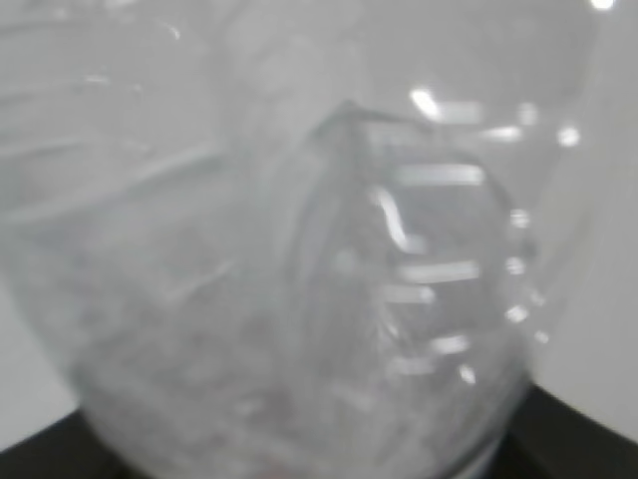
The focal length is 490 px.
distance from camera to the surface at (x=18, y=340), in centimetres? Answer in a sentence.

The z-distance from the camera to the surface at (x=18, y=340) is 30.4 centimetres.

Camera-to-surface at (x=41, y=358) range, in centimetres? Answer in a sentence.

From where the picture was taken, the surface at (x=41, y=358) is about 32.2 centimetres away.

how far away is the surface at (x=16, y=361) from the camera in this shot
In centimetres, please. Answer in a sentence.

Along the camera's viewing axis, the surface at (x=16, y=361) is 30.2 centimetres out.

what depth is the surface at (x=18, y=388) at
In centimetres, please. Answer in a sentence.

The surface at (x=18, y=388) lies at roughly 30.2 centimetres from the camera.

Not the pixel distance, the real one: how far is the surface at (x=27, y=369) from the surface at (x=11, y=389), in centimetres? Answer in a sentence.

The real-world distance between the surface at (x=27, y=369) and the surface at (x=11, y=389) is approximately 1.6 centimetres.

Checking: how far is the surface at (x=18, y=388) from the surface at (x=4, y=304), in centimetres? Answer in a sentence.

The distance from the surface at (x=18, y=388) to the surface at (x=4, y=304) is 5.2 centimetres.

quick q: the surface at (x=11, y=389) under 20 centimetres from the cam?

No

